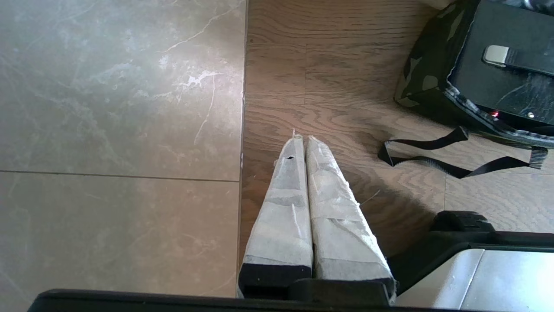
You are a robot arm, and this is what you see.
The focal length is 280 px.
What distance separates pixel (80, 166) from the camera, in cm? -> 60.6 centimetres.
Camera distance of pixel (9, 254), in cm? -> 63.1 centimetres.
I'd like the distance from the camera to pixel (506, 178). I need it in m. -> 0.590 metres.
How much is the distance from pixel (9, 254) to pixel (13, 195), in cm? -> 13.6 centimetres.
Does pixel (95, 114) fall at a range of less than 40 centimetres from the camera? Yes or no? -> No.
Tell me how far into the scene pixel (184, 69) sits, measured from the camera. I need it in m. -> 0.596 metres.
